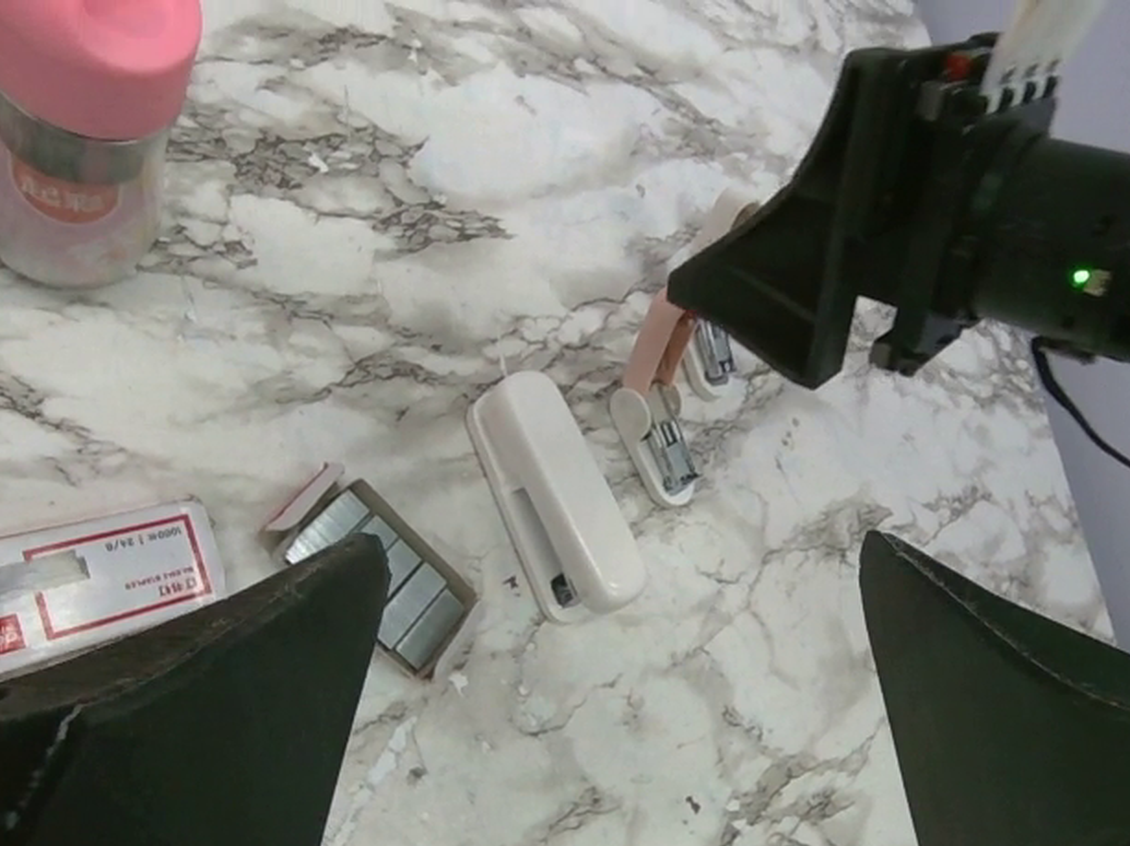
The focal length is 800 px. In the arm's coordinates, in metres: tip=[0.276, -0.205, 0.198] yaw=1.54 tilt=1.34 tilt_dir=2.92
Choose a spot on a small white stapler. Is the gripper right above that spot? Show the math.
Small white stapler: pixel (568, 529)
Going straight down, the gripper lands at: (312, 665)
Offset right in the picture ~ 0.078 m
Offset up in the picture ~ 0.054 m
Picture right, in the arm's axes = (cos(yaw), sin(yaw)) = (cos(1.54), sin(1.54)) = (0.031, 1.000)
Picture up, in the arm's axes = (-sin(yaw), cos(yaw)) = (-1.000, 0.031)
Move = offset right * picture right + offset up * picture up = 0.078 * (0.031, 1.000) + 0.054 * (-1.000, 0.031) = (-0.052, 0.080) m
New position = tip + move = (0.276, -0.205) + (-0.052, 0.080) = (0.224, -0.125) m
Distance to move = sqrt((-0.052)**2 + 0.080**2) = 0.095 m
Lined up (within 0.02 m)? 0.095 >= 0.02, so no
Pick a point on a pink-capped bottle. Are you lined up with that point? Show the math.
Pink-capped bottle: pixel (85, 59)
Going straight down, the gripper lands at: (312, 665)
Offset right in the picture ~ -0.103 m
Offset up in the picture ~ 0.105 m
Picture right, in the arm's axes = (cos(yaw), sin(yaw)) = (cos(1.54), sin(1.54)) = (0.031, 1.000)
Picture up, in the arm's axes = (-sin(yaw), cos(yaw)) = (-1.000, 0.031)
Move = offset right * picture right + offset up * picture up = -0.103 * (0.031, 1.000) + 0.105 * (-1.000, 0.031) = (-0.108, -0.100) m
New position = tip + move = (0.276, -0.205) + (-0.108, -0.100) = (0.168, -0.305) m
Distance to move = sqrt((-0.108)**2 + (-0.100)**2) = 0.147 m
Lined up (within 0.02 m)? 0.147 >= 0.02, so no
